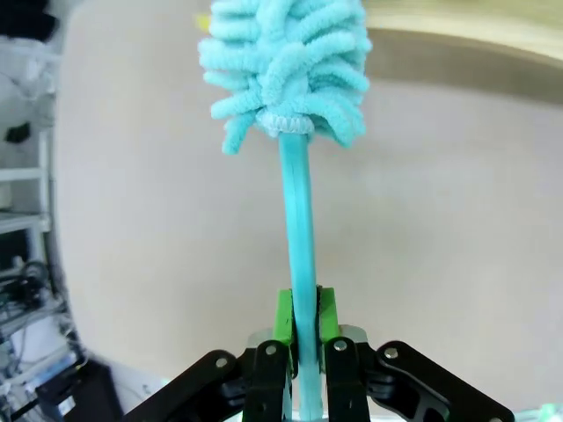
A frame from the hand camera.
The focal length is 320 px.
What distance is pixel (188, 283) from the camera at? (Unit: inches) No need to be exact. Its depth is about 15 in.
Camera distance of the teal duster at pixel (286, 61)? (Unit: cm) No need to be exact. Roughly 11 cm from the viewpoint.
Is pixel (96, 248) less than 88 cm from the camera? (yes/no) yes
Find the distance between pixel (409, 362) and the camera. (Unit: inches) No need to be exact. I'd estimate 4 in.
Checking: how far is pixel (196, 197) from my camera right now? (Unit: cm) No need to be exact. Maybe 37 cm.
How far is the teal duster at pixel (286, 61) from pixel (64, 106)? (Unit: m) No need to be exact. Roughly 0.47 m in a straight line.
